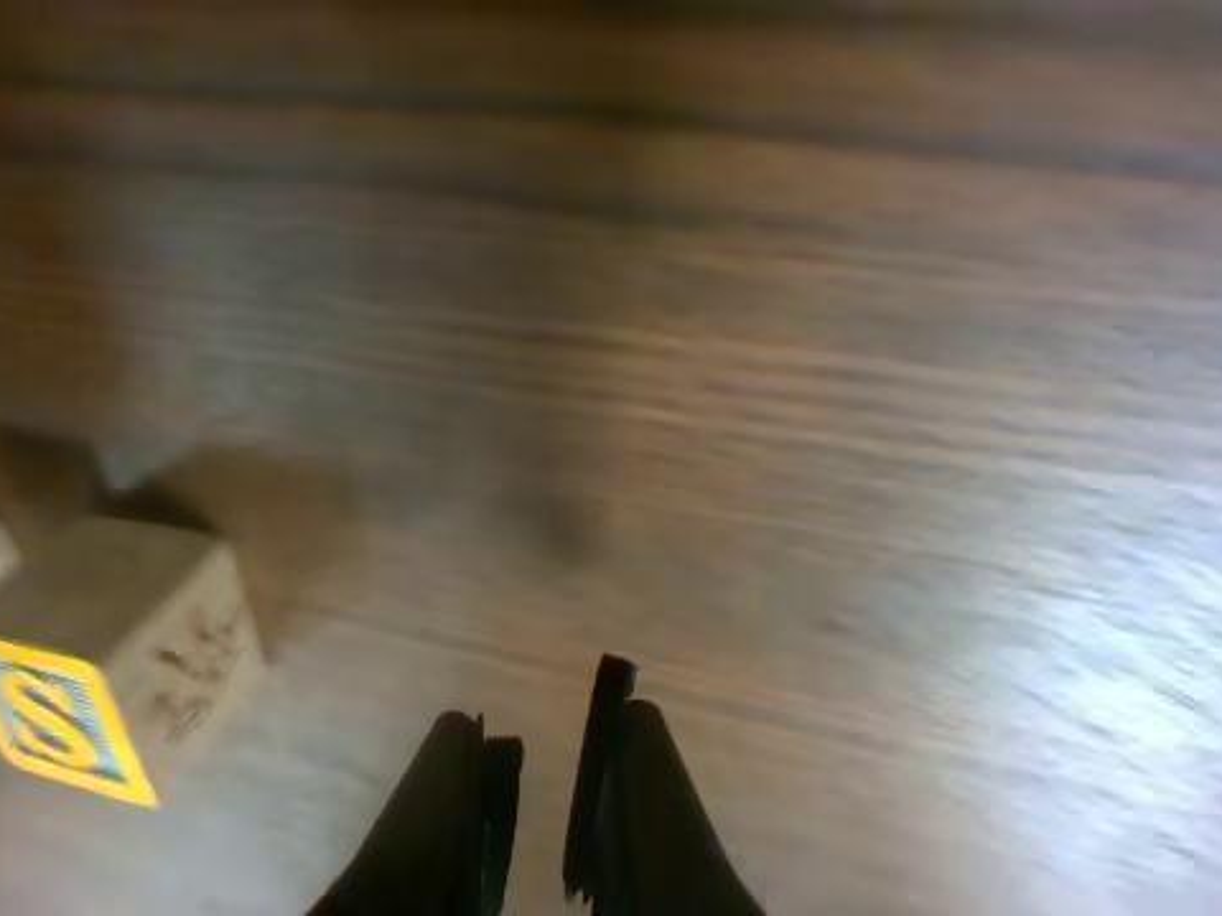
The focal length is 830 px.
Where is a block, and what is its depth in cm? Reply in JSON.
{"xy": [103, 652], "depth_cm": 11.6}
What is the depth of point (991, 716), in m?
0.106
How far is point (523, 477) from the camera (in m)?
0.111
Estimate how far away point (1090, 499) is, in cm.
8.9
